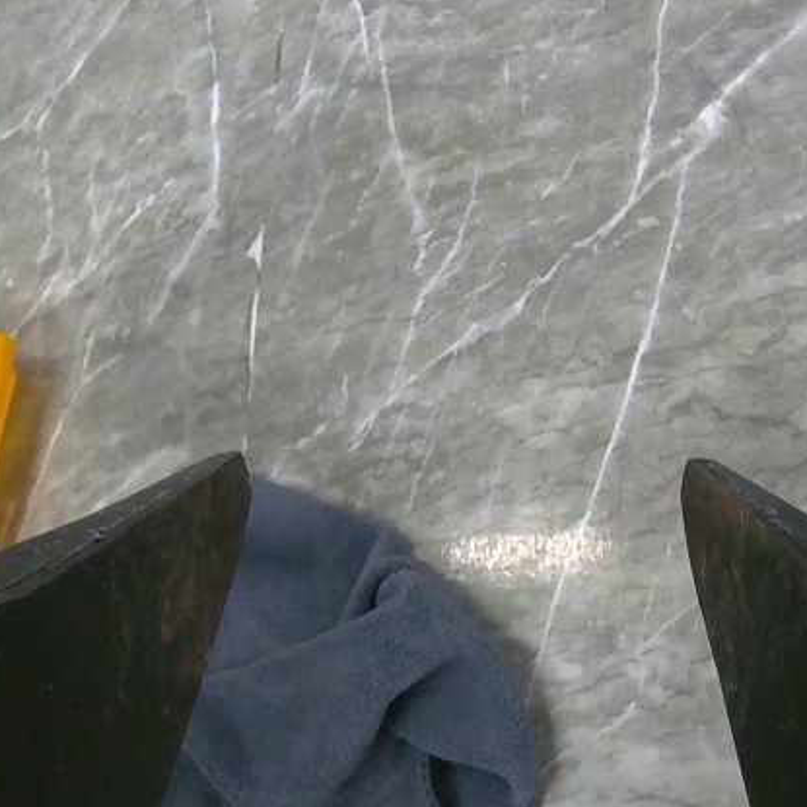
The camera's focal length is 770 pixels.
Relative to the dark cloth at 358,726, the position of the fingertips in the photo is higher.
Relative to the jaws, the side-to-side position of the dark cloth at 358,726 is 4.0 centimeters to the left.
